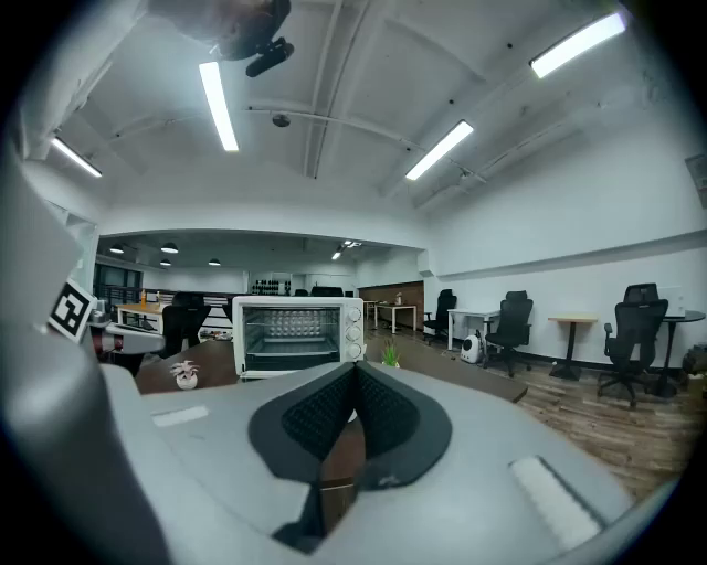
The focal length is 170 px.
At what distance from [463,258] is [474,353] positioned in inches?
69.17

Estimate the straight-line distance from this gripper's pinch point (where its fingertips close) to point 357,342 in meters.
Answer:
0.47

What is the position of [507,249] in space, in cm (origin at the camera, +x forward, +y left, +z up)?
(205.9, -239.4, 46.2)

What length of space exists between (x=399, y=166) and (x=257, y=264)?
4.23 metres

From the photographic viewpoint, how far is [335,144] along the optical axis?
221.2 cm

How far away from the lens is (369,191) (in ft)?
11.09

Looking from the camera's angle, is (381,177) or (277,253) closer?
(381,177)

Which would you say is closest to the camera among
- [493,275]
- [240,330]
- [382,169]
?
[240,330]

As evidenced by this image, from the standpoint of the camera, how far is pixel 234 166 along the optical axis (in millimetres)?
2449

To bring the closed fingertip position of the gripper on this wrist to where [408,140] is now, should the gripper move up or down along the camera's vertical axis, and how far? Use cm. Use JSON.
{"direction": "up", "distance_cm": 194.8}

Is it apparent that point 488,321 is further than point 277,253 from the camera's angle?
No

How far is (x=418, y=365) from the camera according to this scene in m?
0.59

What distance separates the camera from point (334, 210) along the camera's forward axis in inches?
123.22

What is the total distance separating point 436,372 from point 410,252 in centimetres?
421.9

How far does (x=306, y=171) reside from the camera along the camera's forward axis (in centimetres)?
284.3

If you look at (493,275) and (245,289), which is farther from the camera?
(245,289)

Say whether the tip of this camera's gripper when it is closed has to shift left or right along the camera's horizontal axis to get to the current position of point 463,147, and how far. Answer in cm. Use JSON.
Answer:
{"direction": "right", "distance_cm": 164.9}

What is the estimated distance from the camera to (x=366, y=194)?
334.6 centimetres

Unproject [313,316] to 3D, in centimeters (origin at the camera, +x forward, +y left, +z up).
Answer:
(74.2, 19.6, -17.1)

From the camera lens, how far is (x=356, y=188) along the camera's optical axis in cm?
328.8

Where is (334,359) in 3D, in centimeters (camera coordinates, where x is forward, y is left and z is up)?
(54.5, 7.5, -28.0)

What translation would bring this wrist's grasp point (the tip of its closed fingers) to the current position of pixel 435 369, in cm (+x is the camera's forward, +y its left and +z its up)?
(43.8, -30.8, -28.6)

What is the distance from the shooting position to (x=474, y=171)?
211.5 cm

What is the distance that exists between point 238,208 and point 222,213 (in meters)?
0.31

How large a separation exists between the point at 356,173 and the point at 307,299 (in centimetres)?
338.1

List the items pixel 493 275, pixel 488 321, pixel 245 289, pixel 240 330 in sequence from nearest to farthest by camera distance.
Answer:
pixel 240 330
pixel 488 321
pixel 493 275
pixel 245 289

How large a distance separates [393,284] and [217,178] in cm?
533.5
